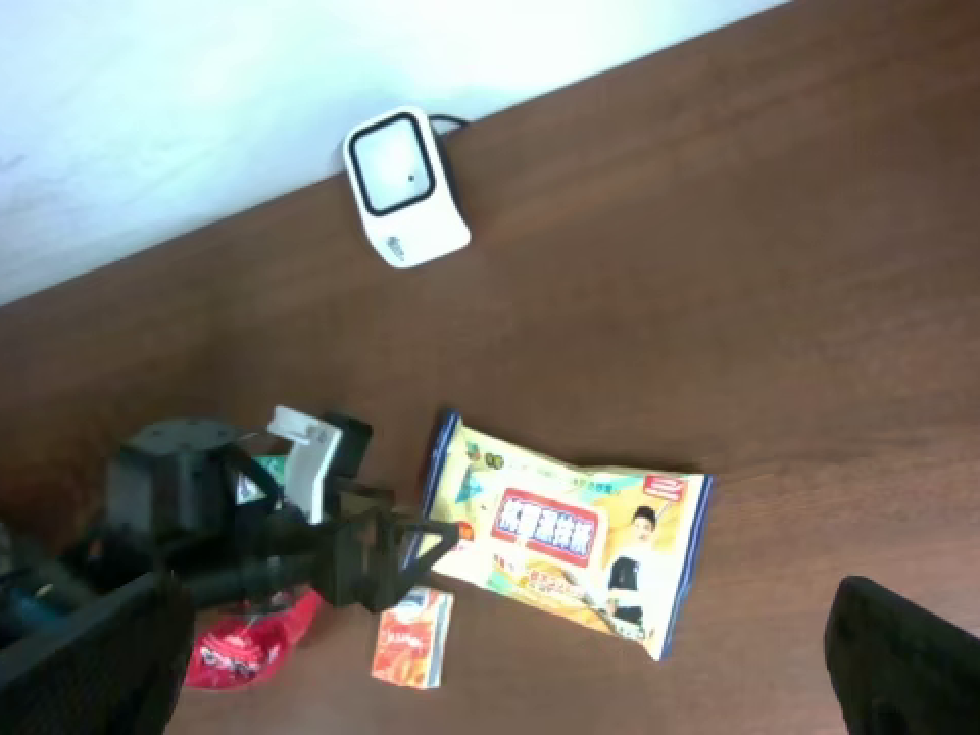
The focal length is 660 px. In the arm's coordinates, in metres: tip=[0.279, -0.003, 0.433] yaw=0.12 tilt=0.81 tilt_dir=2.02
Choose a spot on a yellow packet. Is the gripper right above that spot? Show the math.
Yellow packet: at (582, 533)
Going straight down, the gripper lands at: (696, 593)
Offset right in the picture ≈ -0.083 m
Offset up in the picture ≈ 0.044 m
Picture right, in the arm's axes = (cos(yaw), sin(yaw)) = (cos(0.12), sin(0.12)) = (0.993, 0.120)
Picture up, in the arm's axes = (-sin(yaw), cos(yaw)) = (-0.120, 0.993)
Move = offset right × picture right + offset up × picture up = -0.083 × (0.993, 0.120) + 0.044 × (-0.120, 0.993) = (-0.088, 0.034) m
Goal = tip + move = (0.279, -0.003) + (-0.088, 0.034) = (0.191, 0.031) m
Distance to move = √((-0.088)² + 0.034²) = 0.094 m
Lined up (within 0.02 m)? 0.094 ≥ 0.02, so no
